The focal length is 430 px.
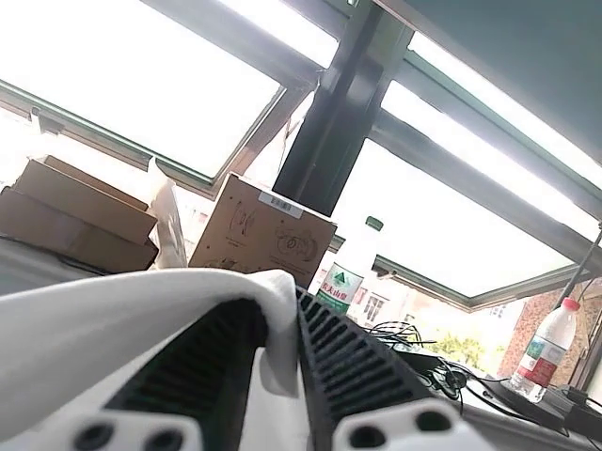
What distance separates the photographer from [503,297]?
4.304ft

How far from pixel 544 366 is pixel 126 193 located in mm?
802

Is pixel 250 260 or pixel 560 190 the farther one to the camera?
pixel 560 190

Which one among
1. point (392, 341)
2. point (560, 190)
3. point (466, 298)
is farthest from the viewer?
point (466, 298)

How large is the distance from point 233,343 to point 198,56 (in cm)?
79.6

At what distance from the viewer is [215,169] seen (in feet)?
3.559

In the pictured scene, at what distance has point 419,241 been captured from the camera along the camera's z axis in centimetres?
120.5

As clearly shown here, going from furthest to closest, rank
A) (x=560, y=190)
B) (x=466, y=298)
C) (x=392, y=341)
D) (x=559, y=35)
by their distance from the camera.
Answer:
(x=466, y=298), (x=560, y=190), (x=392, y=341), (x=559, y=35)

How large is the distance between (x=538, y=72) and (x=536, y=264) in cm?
74.4

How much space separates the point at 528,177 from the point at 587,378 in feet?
2.560

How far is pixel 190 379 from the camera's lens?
3.56 inches

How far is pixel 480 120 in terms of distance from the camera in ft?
2.669

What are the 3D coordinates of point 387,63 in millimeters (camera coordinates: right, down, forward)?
(157, -270, 743)

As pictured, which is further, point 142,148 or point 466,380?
point 142,148

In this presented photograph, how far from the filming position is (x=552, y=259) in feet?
3.880

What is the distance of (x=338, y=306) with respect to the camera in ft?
2.254

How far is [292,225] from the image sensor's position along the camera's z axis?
2.114ft

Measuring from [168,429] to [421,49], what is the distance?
0.788m

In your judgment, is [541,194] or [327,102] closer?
[327,102]

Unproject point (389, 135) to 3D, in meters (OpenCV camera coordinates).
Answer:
(0.180, -0.161, 0.823)

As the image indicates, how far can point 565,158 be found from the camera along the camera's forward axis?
87.6 centimetres

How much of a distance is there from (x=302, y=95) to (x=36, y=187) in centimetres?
49.8

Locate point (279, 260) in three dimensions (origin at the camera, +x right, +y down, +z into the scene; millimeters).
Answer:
(-25, 63, 649)
